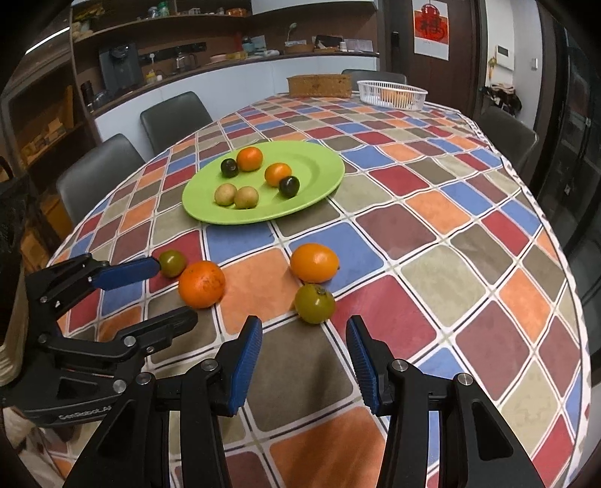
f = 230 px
Operator: Determine whether the point at (455,106) is positioned farther from the camera than the point at (456,236).
a) Yes
b) No
Robot: a
Operator: From where the camera sits, does the point at (245,373) lie nearer than the point at (194,255)?
a) No
b) Yes
Robot: b
Operator: Which is the more faraway one, the point at (262,411) or the point at (453,387)?
a) the point at (262,411)
b) the point at (453,387)
Robot: a
Operator: How far away from the viewer does the point at (351,446) sit?
a) 0.055 m
b) 0.029 m
c) 0.104 m
Robot: c
Operator: Next, the distance between the point at (351,446) and the point at (245,373).
a) 0.041 m
b) 0.087 m
Robot: b
